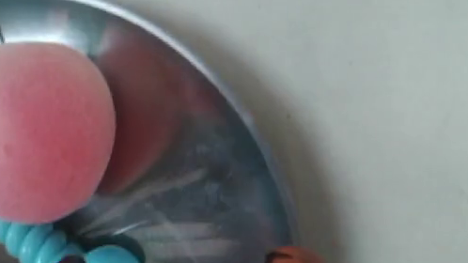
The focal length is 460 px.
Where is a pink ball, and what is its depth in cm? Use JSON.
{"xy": [15, 117], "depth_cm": 16.5}
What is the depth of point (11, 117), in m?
0.164
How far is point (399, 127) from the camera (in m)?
0.184
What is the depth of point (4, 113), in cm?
16.4
